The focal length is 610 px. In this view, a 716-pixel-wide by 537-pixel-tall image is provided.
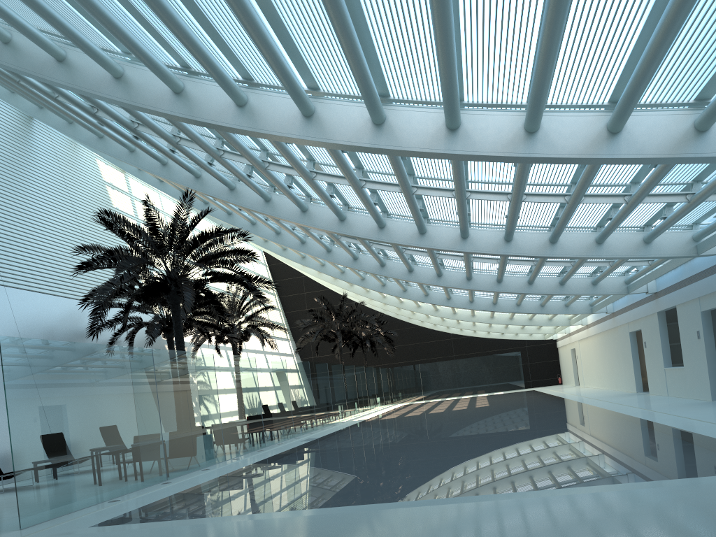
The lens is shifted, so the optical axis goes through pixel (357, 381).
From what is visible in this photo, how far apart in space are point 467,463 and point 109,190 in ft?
75.7

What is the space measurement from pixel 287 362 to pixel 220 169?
24.4 ft

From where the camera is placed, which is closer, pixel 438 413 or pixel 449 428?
pixel 449 428

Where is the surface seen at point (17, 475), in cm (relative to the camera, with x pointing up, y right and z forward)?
(-127, -463, 828)

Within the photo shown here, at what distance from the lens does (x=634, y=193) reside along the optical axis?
32.3 feet

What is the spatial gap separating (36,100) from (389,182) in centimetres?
927

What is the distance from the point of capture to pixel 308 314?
46435mm

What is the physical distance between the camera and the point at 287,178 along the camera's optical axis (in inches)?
510

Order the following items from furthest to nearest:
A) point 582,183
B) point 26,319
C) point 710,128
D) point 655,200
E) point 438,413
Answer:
1. point 438,413
2. point 26,319
3. point 655,200
4. point 582,183
5. point 710,128

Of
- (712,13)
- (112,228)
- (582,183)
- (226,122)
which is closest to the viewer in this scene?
(712,13)

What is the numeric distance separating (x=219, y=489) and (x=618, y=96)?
805 centimetres

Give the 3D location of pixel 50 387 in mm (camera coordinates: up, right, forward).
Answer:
(-86, -4603, 9132)

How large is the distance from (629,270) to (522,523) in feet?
51.4

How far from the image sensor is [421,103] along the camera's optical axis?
787 centimetres

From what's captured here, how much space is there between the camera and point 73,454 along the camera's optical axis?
372 inches

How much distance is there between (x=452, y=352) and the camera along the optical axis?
44.3m

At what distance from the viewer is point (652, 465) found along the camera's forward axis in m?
7.65

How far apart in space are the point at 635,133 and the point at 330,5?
4.03 m

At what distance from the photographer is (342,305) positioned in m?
33.0

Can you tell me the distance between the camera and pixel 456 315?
3174cm

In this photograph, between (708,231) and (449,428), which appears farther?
(449,428)

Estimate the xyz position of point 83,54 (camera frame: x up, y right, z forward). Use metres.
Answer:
(4.65, -3.89, 8.64)

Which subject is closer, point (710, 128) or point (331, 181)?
point (710, 128)
